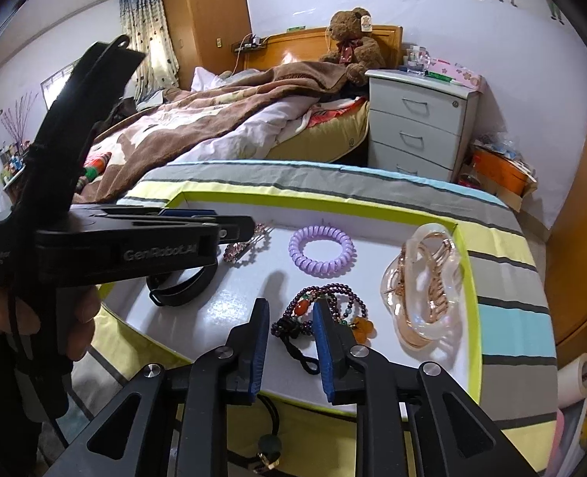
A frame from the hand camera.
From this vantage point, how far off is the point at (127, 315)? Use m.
0.167 m
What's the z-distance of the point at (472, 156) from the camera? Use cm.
77.7 cm
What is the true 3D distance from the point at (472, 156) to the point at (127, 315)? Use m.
1.181 m
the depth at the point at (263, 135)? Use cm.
63.4 cm
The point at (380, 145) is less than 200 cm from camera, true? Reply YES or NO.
YES
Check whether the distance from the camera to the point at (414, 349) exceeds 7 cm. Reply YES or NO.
YES
